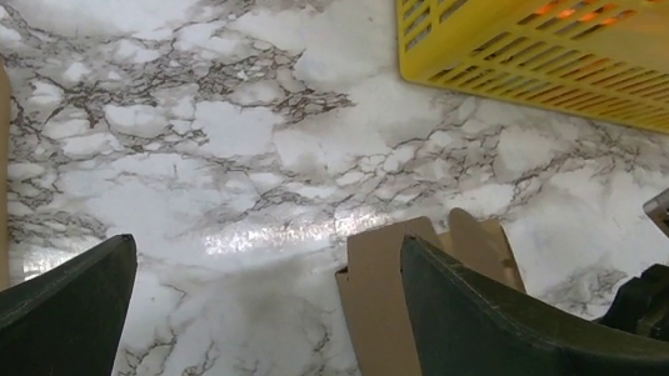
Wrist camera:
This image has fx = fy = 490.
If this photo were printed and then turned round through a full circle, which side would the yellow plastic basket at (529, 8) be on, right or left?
Right.
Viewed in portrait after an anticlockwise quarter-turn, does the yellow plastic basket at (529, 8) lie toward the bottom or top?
Top.
